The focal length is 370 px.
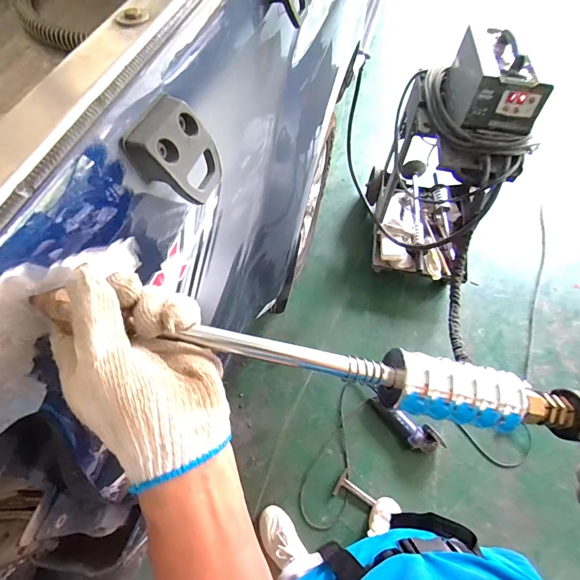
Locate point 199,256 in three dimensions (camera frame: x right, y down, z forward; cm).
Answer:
(-11.1, -4.0, 45.4)

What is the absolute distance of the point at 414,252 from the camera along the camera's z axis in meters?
1.57

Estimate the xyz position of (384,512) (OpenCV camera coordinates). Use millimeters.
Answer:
(304, 716, 1199)

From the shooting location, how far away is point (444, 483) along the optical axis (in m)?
1.27

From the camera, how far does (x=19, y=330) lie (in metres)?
0.25

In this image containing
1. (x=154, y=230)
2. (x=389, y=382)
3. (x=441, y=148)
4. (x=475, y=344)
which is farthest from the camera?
(x=475, y=344)

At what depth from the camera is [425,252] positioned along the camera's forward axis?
1570 millimetres

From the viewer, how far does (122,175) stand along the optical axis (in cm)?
30.7

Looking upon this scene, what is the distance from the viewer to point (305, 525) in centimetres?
122.1

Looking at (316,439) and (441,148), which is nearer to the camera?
(441,148)

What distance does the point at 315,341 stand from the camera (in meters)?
1.37

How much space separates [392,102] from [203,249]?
5.892ft

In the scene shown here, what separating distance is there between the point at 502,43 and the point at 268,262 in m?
0.91

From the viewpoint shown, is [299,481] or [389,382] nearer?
[389,382]

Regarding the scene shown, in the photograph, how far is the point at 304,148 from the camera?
0.85m

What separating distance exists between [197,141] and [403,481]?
50.85 inches

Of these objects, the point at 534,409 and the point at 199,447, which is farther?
the point at 534,409

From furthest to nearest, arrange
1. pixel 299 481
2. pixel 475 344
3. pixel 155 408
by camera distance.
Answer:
pixel 475 344 → pixel 299 481 → pixel 155 408

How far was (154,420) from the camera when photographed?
20.3 cm

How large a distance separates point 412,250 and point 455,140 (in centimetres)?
54.8

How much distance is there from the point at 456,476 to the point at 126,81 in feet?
4.80

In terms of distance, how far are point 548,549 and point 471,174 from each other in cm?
122.2

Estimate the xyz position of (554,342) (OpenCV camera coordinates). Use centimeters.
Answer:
(108.7, 21.5, 153.2)
